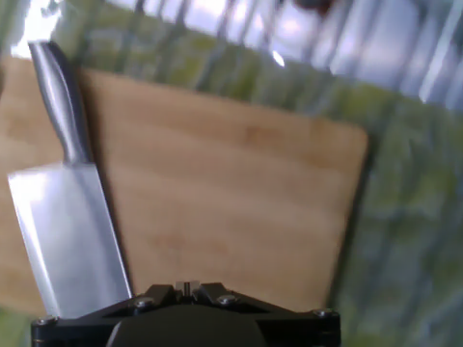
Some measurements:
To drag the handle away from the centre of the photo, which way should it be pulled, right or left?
Left.

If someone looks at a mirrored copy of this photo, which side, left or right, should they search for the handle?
Right.

